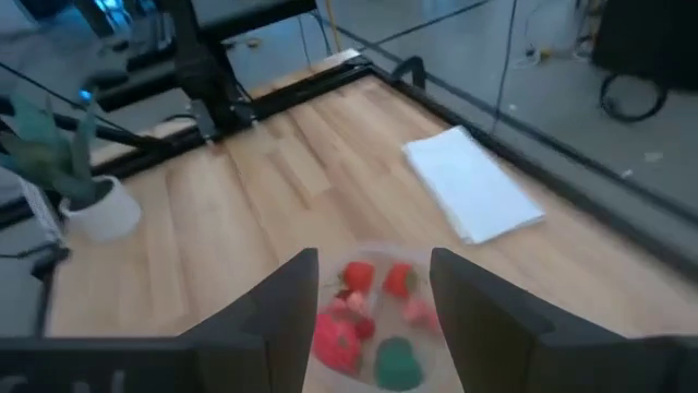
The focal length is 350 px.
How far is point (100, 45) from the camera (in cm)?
120.6
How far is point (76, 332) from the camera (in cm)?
48.5
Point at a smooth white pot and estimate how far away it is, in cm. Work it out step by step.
Position in the image: (107, 219)
Edges: (79, 230), (126, 191)
Size in pixels = √((126 - 79)² + (230 - 191)²) = 61 px
Physical size ≈ 9.6 cm
Depth = focal length × physical size / size in pixels = 350 × 9.6 / 61 = 55.1 cm
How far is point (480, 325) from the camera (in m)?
0.076
